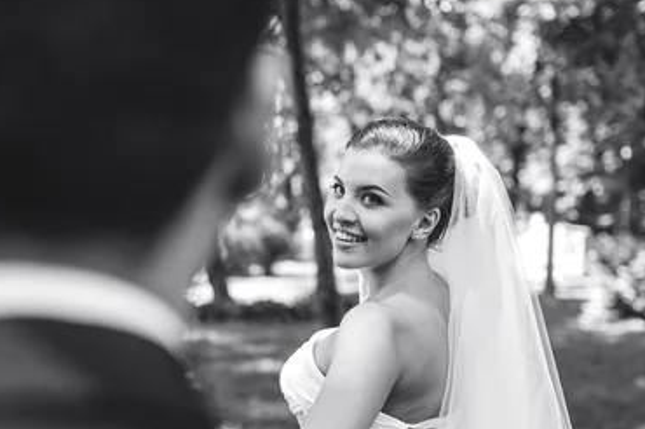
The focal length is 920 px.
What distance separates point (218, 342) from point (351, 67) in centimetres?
562

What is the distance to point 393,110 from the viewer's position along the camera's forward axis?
17.7 meters

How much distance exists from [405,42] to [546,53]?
4032mm

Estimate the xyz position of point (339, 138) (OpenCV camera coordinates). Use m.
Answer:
(0.47, -2.22, 27.39)

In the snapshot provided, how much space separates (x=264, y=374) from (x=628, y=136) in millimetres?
5705

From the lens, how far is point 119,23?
831 mm

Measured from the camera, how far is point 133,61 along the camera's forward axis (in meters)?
0.84

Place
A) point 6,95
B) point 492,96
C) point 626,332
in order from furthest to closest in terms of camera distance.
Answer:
point 626,332 > point 492,96 > point 6,95

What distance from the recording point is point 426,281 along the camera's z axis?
10.8ft

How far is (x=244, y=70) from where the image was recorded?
36.0 inches

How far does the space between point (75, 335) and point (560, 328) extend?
20378mm

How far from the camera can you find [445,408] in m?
3.25

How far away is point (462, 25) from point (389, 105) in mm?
7607

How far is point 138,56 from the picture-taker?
33.1 inches

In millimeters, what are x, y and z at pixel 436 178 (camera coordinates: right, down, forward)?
(413, -128, 3416)

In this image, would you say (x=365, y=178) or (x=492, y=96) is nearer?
(x=365, y=178)

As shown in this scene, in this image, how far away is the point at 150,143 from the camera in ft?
2.78

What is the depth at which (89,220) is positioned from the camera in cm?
82

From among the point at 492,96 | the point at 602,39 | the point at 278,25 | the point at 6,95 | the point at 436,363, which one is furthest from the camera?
the point at 492,96

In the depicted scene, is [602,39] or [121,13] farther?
[602,39]

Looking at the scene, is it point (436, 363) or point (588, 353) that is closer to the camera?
point (436, 363)

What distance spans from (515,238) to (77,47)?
129 inches

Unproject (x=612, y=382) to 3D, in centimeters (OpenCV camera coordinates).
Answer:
(382, 223, 1242)
